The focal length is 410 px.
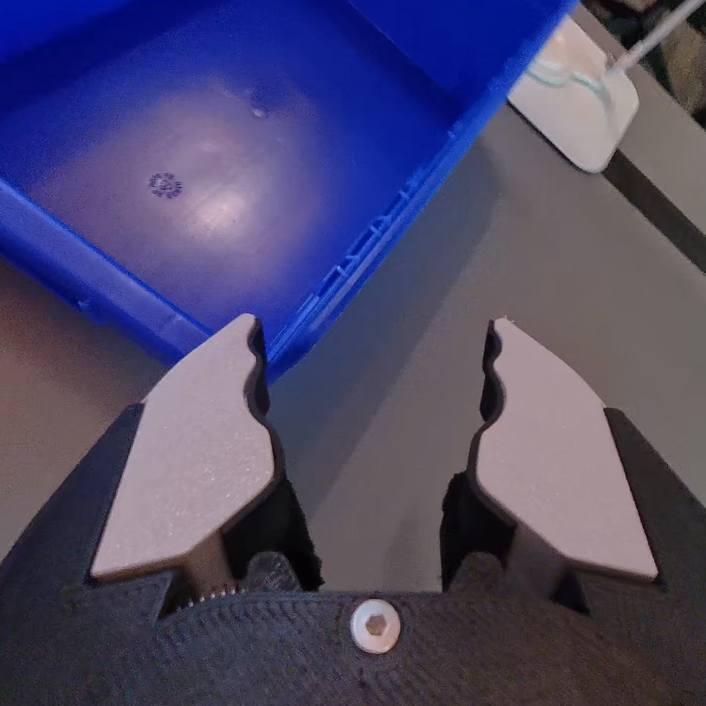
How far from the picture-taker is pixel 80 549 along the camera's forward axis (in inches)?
2.56

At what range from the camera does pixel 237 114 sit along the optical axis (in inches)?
9.41

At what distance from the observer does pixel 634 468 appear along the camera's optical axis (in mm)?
74

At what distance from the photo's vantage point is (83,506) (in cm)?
7.1

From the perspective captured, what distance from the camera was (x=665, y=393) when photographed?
11.48 inches

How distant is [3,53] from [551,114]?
14.26 inches

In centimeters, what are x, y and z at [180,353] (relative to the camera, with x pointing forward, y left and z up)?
(14.3, 5.8, 0.1)

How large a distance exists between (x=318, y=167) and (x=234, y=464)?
0.22 meters

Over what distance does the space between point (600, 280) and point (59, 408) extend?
0.34 meters

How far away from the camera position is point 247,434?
83 mm

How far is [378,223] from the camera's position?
0.506ft

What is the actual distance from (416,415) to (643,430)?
17.5 cm

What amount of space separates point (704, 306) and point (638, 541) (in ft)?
1.25

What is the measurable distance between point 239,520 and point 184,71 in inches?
10.34

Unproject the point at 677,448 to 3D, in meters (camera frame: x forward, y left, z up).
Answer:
(0.280, -0.230, -0.066)

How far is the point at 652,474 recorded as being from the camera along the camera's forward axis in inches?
2.85

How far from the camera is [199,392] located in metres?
0.09

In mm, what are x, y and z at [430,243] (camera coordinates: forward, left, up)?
(259, -50, 71)
